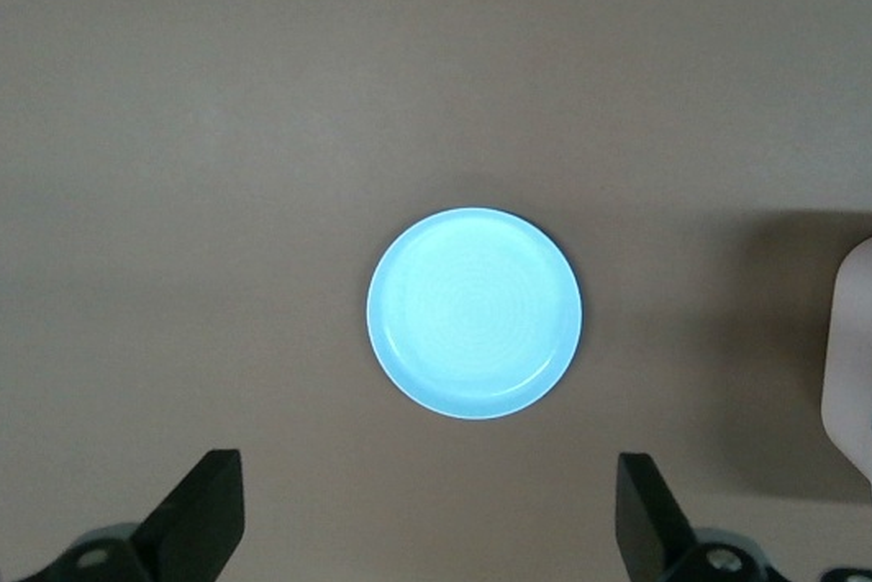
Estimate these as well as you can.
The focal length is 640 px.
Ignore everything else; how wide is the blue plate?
Approx. 188 mm.
